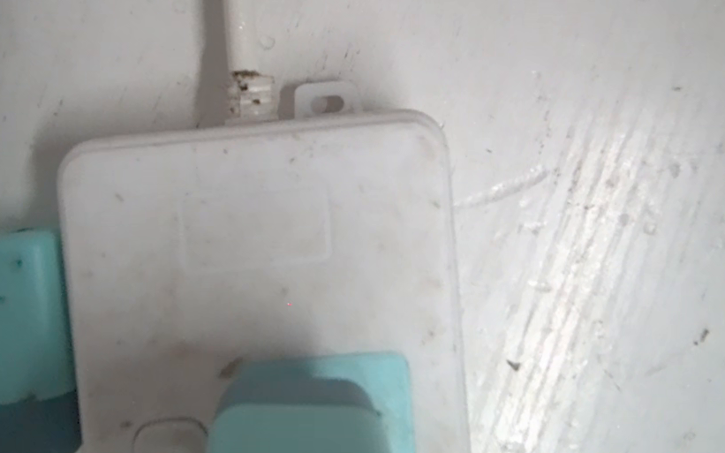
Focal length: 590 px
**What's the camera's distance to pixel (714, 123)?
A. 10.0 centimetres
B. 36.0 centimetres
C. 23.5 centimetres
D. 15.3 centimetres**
D

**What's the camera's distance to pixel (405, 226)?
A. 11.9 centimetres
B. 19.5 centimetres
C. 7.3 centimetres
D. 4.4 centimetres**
A

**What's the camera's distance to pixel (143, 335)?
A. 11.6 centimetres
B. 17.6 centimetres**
A

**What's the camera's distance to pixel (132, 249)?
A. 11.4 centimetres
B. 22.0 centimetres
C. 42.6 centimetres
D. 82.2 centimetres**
A

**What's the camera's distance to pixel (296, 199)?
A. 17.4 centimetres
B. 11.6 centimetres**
B

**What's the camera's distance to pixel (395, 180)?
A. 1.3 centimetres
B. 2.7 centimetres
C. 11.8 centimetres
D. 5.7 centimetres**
C

